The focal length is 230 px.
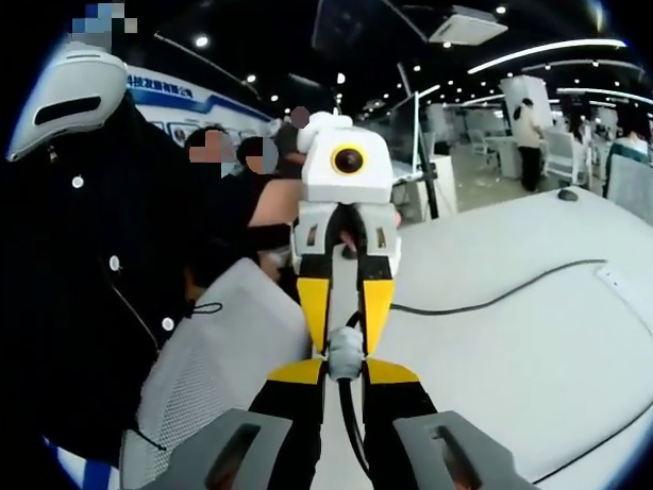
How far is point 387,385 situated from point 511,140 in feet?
13.480

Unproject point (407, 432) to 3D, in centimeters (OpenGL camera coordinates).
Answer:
(2.4, -5.6, -4.7)

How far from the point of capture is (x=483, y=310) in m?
0.284

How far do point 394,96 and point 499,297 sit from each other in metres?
5.365

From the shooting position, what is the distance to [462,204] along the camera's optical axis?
8.131ft

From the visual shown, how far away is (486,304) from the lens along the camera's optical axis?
0.956 feet

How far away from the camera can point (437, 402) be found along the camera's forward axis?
0.630ft

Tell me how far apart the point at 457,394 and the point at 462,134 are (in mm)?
5474

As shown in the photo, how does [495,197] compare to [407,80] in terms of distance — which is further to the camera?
[495,197]

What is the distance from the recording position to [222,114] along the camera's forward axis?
228.0 centimetres

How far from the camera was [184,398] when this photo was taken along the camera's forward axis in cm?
17.2

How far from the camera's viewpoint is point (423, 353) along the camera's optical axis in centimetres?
26.5

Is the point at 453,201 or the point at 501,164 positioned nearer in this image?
the point at 453,201

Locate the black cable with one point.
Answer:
(353, 418)

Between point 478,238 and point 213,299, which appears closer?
point 213,299

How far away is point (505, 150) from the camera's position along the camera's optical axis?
263.5cm

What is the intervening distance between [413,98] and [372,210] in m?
0.543

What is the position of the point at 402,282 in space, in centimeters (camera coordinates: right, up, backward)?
(15.0, -7.3, -42.4)

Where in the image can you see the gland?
(344,355)
